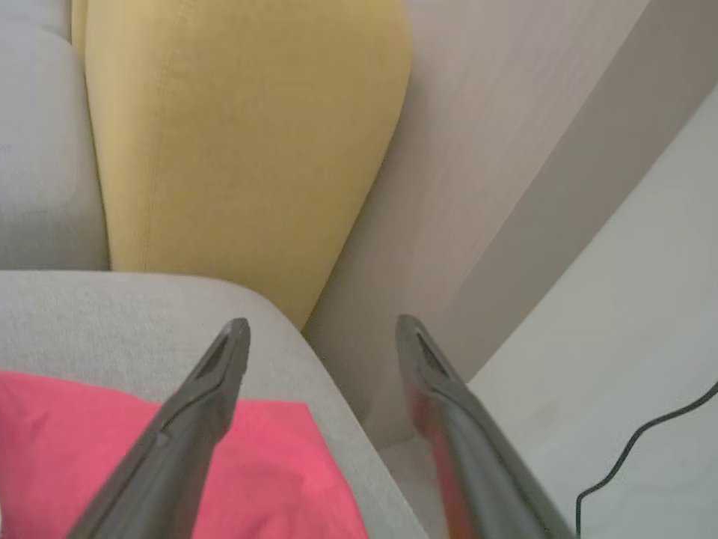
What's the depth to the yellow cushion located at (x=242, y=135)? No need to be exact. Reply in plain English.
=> Close to 0.38 meters.
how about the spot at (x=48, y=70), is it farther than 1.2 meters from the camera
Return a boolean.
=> False
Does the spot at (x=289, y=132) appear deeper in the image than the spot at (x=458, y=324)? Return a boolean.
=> False
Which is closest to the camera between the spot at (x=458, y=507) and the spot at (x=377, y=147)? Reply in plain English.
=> The spot at (x=458, y=507), it seems.
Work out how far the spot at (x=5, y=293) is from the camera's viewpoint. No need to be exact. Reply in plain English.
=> It's 0.22 meters away.
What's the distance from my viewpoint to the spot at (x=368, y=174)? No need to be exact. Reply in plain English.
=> Somewhere near 0.50 meters.
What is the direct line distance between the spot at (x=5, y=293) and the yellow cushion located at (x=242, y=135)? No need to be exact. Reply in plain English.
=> About 0.25 meters apart.
